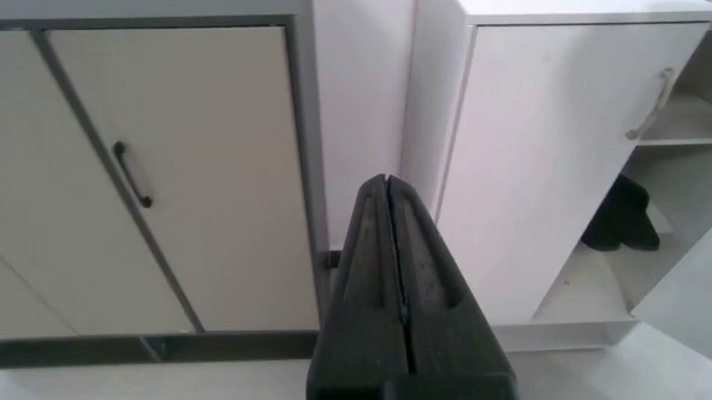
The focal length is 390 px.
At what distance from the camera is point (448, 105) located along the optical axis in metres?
0.43

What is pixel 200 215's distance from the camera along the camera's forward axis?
51.5 centimetres

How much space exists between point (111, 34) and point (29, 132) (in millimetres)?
163

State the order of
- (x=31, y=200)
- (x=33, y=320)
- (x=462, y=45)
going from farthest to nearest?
(x=33, y=320), (x=31, y=200), (x=462, y=45)

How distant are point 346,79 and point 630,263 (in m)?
0.65

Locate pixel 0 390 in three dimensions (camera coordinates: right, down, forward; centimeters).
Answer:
(-70.6, 38.1, 77.4)

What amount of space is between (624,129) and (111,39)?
54.2 cm

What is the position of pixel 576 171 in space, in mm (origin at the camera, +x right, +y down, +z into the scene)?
(273, -36, 486)

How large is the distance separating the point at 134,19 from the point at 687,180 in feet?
2.63

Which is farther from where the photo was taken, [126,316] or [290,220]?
[126,316]

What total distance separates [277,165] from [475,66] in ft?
0.79

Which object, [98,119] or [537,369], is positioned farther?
[537,369]

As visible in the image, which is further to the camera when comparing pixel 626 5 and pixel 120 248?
pixel 120 248

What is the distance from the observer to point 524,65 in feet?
1.28

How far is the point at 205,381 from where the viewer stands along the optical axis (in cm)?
78.9

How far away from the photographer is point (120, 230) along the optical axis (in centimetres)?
52.6

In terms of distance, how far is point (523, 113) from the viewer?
427 millimetres

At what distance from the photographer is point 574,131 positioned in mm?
447

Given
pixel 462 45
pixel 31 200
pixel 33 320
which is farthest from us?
pixel 33 320

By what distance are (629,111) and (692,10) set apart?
0.337 feet

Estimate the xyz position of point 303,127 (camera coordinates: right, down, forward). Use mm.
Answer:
(-56, -78, 430)

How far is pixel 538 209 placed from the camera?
1.737 feet

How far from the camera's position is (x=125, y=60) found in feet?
1.22
